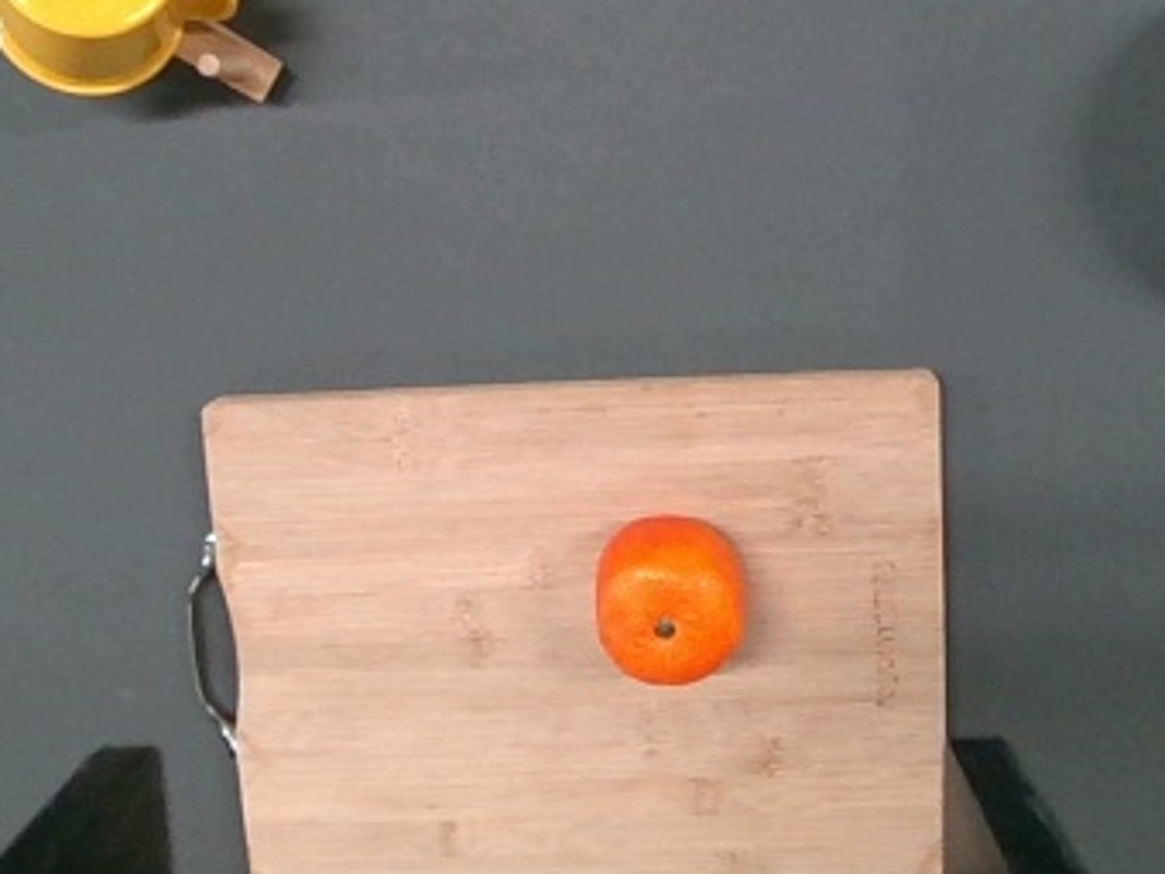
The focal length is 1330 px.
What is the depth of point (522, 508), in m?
0.598
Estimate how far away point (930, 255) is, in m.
0.586
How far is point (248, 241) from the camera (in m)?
0.600
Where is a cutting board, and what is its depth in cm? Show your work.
Pixel: (440, 724)
Edge pixels: (238, 646), (940, 623)
Size in the image = √((940 − 238)² + (646 − 623)²) = 702 px
True size ≈ 32.2 cm
Depth = focal length × true size / size in the image = 1330 × 32.2 / 702 = 61.0 cm
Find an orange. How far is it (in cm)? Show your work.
Pixel: (669, 570)
Edge pixels: (671, 515), (671, 683)
Size in the image = 683 − 515 = 168 px
True size ≈ 7.1 cm
Depth = focal length × true size / size in the image = 1330 × 7.1 / 168 = 56.2 cm
